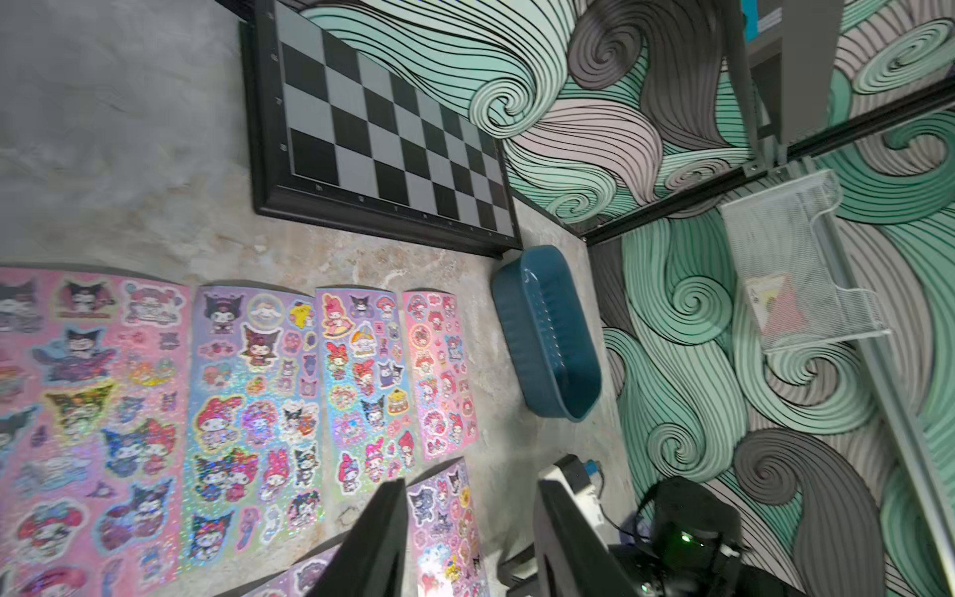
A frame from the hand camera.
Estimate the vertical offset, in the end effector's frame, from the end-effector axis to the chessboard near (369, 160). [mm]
up: 57 mm
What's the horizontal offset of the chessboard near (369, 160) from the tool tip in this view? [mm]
left: 101 mm
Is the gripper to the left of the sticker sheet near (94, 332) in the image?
no
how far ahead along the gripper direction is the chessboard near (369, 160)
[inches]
11.7 in
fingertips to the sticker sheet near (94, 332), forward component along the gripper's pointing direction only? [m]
0.106 m
